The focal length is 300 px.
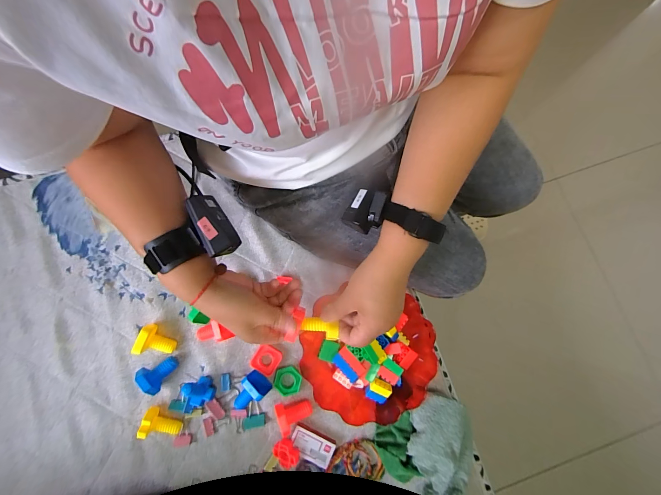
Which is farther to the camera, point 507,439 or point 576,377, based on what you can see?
point 507,439

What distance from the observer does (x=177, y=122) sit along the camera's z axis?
0.575ft

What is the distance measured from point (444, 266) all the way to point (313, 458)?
0.35 metres

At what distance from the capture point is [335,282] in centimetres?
51.0

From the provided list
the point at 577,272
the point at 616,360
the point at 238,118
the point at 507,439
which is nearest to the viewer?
the point at 238,118

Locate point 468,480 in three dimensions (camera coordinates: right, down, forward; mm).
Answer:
(210, 354, 449)

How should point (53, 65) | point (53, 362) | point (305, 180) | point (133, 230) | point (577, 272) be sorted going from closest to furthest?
point (53, 65) < point (133, 230) < point (305, 180) < point (53, 362) < point (577, 272)

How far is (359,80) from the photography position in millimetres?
189

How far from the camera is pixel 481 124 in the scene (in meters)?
0.27

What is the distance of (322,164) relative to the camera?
0.34m

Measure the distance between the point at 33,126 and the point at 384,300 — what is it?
12.09 inches

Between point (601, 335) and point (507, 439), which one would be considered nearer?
point (601, 335)

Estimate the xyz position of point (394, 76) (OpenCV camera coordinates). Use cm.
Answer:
(4.2, -11.3, 19.4)

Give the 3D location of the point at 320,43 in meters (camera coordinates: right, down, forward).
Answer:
(-0.006, -0.115, 0.167)

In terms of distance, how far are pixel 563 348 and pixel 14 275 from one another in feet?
4.65

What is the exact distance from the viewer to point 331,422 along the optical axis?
1.561 ft

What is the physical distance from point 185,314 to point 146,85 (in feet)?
1.43

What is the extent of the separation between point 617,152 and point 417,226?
1.56 metres

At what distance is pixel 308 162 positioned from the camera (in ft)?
1.10

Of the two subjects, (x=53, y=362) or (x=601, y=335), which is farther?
(x=601, y=335)

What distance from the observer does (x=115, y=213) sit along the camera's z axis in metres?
0.29

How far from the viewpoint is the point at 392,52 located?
0.18 meters

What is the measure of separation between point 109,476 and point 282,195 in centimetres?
50.3
